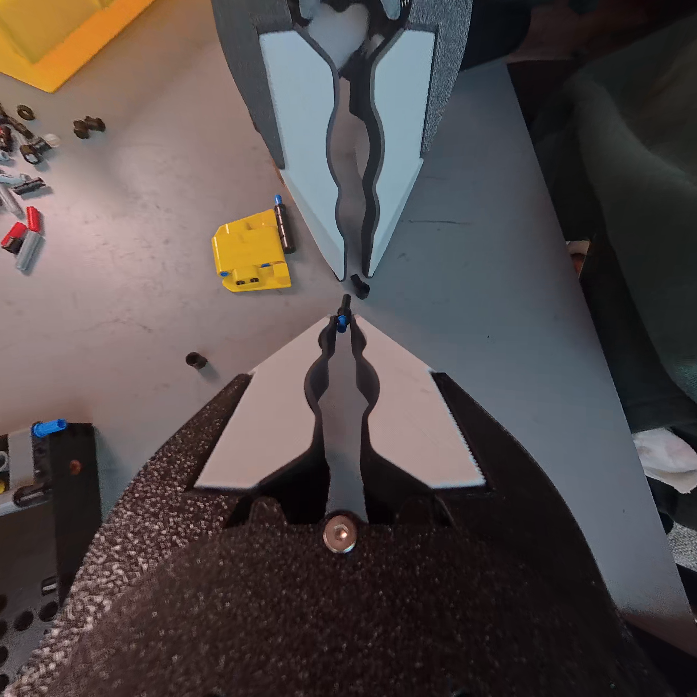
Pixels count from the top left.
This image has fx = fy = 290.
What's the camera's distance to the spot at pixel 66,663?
I'd say 4.1 cm.
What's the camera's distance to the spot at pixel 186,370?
I'd say 15.7 cm.
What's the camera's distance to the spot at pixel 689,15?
I'd say 16.9 cm.
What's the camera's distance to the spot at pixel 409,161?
I'd say 13.5 cm.
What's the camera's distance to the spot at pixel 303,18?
I'd say 10.5 cm.
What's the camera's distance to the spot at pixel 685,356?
I'd say 13.0 cm.
